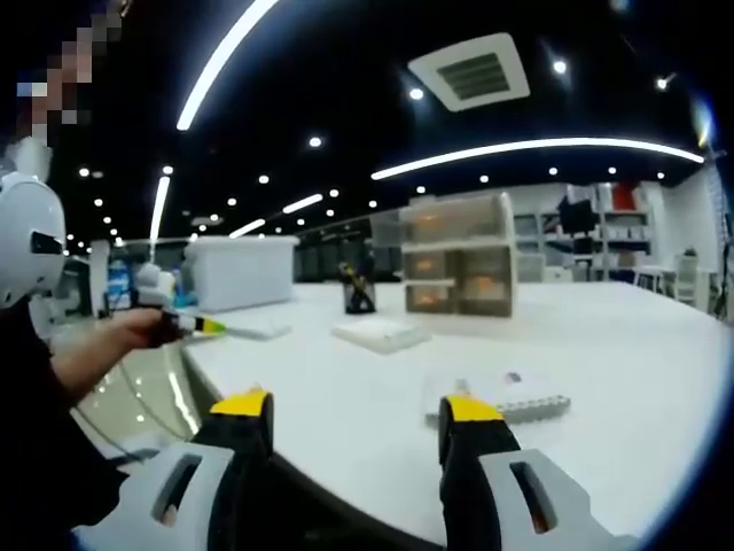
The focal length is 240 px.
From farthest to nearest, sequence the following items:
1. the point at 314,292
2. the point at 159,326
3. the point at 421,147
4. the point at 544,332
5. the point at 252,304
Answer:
the point at 421,147
the point at 314,292
the point at 252,304
the point at 159,326
the point at 544,332

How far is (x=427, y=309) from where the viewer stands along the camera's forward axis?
0.481 meters

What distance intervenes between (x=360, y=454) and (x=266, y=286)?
791mm

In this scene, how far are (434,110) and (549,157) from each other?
2661 millimetres

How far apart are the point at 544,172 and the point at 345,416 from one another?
5.618m

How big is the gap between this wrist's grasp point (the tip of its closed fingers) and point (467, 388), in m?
0.097

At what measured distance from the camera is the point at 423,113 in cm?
250.0

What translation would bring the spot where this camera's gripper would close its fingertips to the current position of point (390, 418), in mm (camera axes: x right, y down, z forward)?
(12, 47, 36)

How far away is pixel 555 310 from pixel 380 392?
0.443m

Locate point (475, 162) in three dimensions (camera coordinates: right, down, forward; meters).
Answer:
(2.192, -2.302, 3.840)

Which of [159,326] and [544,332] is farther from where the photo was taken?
[159,326]

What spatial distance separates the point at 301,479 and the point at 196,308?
979 mm

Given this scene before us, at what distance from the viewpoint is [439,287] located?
0.460m

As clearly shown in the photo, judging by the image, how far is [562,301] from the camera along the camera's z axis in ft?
1.515

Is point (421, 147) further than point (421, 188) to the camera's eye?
No

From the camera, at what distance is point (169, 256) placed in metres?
5.314

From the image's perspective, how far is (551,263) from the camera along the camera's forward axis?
3.636 metres

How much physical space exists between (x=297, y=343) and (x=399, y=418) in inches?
9.75

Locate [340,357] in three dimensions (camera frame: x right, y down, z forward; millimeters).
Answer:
(-26, 96, 306)

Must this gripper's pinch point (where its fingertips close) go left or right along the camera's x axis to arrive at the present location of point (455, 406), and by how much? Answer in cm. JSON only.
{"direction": "right", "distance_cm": 3.1}

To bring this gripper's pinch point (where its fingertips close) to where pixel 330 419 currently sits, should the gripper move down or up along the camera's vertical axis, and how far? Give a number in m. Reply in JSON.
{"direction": "down", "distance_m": 0.050}

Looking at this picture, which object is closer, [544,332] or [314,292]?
[544,332]

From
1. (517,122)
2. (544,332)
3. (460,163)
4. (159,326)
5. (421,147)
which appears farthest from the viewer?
(460,163)

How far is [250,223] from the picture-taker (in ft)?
18.741

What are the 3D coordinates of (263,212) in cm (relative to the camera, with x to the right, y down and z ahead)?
(-249.8, -182.0, 574.9)

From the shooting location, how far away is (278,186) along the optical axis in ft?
15.263

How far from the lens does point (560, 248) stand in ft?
11.421
